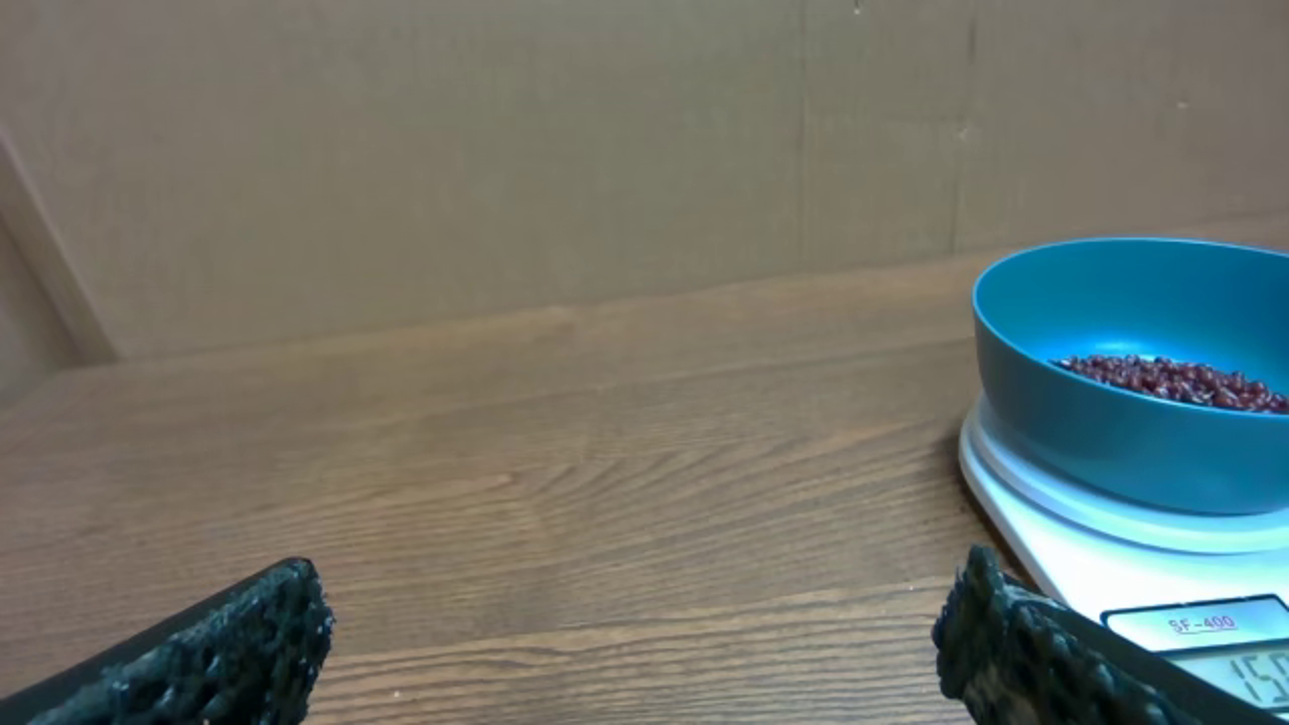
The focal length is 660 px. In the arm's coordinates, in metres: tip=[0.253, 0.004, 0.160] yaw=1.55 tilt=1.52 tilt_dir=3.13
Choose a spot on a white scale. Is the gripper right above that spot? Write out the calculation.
White scale: pixel (1090, 544)
Going straight down, the gripper lands: below the image
Error right in the image ~ 0.177 m
Error up in the image ~ 0.140 m
Image right, in the arm's axes = (cos(yaw), sin(yaw)) = (cos(1.55), sin(1.55)) = (0.021, 1.000)
Image up, in the arm's axes = (-sin(yaw), cos(yaw)) = (-1.000, 0.021)
Move = error right * image right + error up * image up = 0.177 * (0.021, 1.000) + 0.140 * (-1.000, 0.021) = (-0.136, 0.180) m
Goal = tip + move = (0.253, 0.004) + (-0.136, 0.180) = (0.117, 0.184) m
Distance to move = sqrt((-0.136)**2 + 0.180**2) = 0.226 m
Lined up (within 0.02 m)? 0.226 >= 0.02, so no
